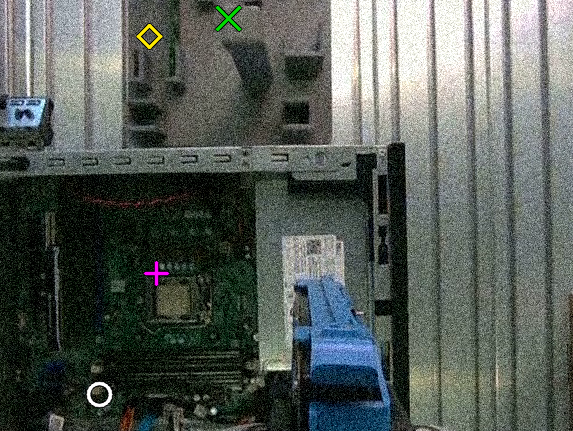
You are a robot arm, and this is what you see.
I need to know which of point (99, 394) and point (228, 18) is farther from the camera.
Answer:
point (99, 394)
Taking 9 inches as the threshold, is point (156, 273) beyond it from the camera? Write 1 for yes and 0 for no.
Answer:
1
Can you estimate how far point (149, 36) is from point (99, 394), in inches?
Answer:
about 14.1 inches
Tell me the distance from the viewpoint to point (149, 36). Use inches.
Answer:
about 18.5 inches
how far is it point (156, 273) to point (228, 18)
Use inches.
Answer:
about 9.9 inches
